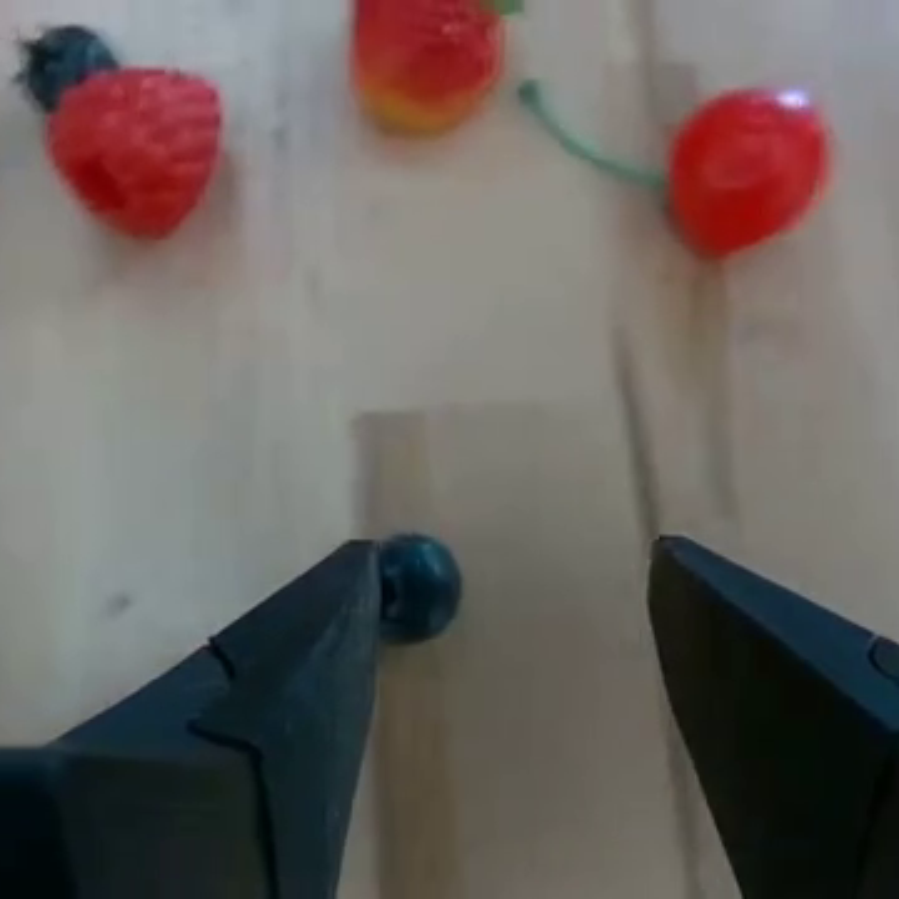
The sideways direction that takes the gripper toward the raspberry is left.
To avoid the cherry, the gripper should sidestep left.
In image terms, the vertical direction the small dark berry must move to reach the raspberry is up.
For the small dark berry to get to the raspberry, it must be dragged across the image to the left.
the on-screen vertical direction for getting the cherry to the small dark berry is down
